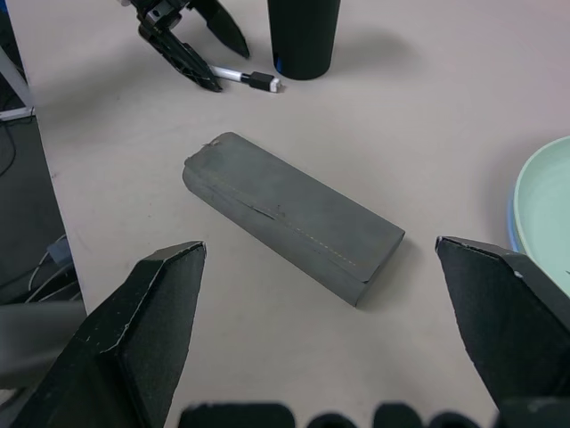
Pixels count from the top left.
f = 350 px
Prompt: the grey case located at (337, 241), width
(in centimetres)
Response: 5.5 centimetres

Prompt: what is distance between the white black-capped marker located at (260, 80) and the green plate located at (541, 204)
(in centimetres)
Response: Best guess: 25.3 centimetres.

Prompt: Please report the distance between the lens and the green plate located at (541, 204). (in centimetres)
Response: The camera is 25.0 centimetres from the green plate located at (541, 204).

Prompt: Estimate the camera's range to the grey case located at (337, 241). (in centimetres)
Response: Approximately 21.5 centimetres.

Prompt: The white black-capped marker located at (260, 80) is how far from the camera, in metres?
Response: The camera is 0.332 metres from the white black-capped marker located at (260, 80).

